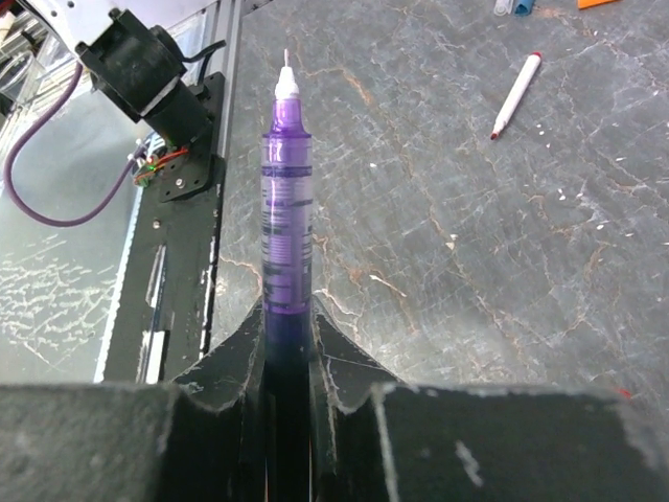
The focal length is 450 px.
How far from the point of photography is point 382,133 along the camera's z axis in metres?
0.416

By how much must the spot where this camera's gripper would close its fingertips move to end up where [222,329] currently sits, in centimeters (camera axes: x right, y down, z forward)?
(-8.1, 5.0, 23.0)

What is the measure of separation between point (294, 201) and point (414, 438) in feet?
0.228

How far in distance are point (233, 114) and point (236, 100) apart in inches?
0.89

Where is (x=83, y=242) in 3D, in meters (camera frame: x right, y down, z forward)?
(-0.310, -0.011, 0.529)

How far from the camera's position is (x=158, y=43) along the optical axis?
427mm

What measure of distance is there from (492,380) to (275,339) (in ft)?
0.702

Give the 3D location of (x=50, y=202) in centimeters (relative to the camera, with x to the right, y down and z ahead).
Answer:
(-41.2, -7.1, 61.7)

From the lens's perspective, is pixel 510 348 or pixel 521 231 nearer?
pixel 510 348

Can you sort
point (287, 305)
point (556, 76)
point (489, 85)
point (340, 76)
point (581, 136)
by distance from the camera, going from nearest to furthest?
point (287, 305), point (581, 136), point (556, 76), point (489, 85), point (340, 76)

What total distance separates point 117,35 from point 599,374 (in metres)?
0.475

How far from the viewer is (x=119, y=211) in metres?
0.528

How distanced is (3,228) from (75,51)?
0.380 meters

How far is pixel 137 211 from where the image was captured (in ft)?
1.679

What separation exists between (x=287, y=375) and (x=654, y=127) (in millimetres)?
332

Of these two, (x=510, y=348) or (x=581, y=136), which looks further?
(x=581, y=136)

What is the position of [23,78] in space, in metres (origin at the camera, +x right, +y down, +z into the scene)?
(-0.697, -0.386, 0.946)

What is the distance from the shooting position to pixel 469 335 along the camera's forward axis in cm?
29.7

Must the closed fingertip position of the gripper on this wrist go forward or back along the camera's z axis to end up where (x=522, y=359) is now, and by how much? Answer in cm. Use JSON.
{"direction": "forward", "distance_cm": 12.9}

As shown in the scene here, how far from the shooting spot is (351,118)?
443 mm

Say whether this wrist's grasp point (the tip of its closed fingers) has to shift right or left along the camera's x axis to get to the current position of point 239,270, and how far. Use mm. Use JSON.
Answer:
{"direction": "left", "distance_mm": 71}

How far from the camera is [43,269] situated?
0.538 metres

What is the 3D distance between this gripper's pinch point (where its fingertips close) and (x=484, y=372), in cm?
18.0

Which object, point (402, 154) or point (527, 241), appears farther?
point (402, 154)

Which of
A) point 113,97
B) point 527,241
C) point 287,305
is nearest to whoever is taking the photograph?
point 287,305

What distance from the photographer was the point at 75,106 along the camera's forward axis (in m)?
0.750

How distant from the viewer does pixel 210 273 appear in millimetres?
417
